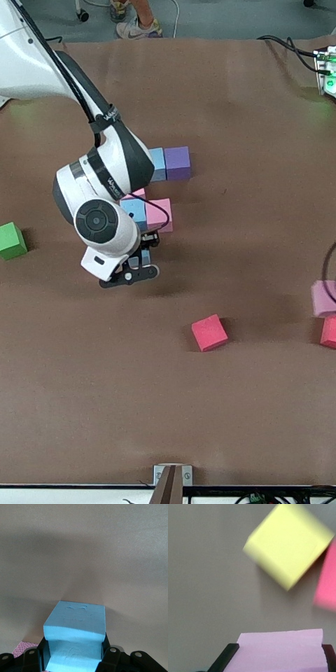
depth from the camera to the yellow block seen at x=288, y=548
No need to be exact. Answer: 22 cm
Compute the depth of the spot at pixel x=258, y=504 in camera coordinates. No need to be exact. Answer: 29 cm
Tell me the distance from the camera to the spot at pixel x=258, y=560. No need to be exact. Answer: 30 cm
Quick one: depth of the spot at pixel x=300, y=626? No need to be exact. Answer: 29 cm
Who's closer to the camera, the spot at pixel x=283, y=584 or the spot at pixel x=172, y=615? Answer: the spot at pixel x=283, y=584
